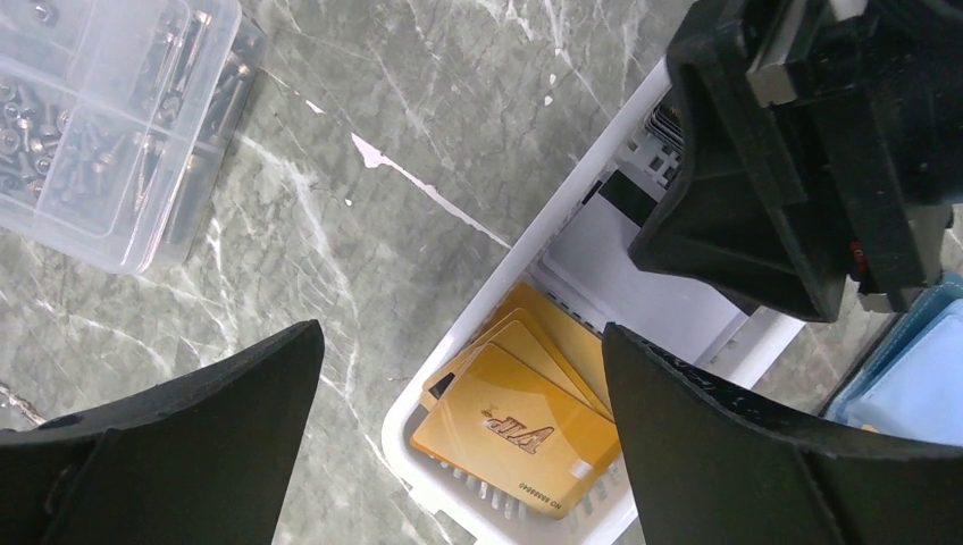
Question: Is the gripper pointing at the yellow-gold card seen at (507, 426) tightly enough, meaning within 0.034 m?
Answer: No.

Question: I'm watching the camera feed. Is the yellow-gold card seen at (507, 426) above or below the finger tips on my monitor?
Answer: Below.

